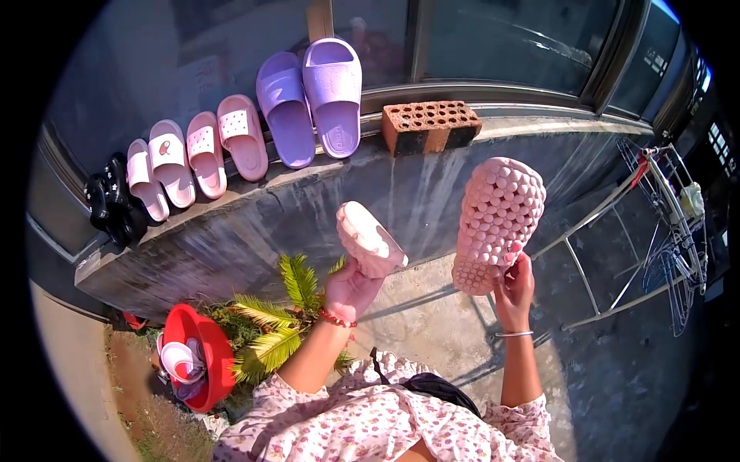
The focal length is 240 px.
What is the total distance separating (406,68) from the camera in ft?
1.582

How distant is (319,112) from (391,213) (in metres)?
0.455

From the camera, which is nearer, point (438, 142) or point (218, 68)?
point (438, 142)

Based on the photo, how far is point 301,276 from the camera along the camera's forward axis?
90.8 centimetres

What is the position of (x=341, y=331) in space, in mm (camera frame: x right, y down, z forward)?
(-74, 164, 358)

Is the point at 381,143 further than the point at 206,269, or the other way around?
the point at 206,269

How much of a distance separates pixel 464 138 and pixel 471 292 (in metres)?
0.375

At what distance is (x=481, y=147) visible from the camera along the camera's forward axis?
0.642 m

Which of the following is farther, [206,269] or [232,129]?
[206,269]

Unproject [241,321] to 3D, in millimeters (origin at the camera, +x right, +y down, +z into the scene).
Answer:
(-730, 458, 974)

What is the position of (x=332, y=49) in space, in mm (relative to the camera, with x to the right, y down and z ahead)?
(-102, -340, 341)

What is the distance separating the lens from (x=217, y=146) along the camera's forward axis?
429 mm

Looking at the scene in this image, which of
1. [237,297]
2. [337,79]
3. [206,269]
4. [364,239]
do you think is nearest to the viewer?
[364,239]

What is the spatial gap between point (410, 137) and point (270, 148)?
0.341m

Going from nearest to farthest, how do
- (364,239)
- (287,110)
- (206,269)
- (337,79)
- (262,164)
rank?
(364,239)
(337,79)
(287,110)
(262,164)
(206,269)

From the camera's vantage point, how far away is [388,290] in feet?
4.863

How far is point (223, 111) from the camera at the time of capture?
15.41 inches

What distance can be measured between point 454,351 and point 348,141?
135.9cm

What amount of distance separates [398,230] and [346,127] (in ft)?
1.788

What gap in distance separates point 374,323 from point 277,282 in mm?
660

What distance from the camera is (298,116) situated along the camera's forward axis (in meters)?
0.445

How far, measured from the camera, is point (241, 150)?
1.500 ft

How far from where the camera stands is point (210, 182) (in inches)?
18.08
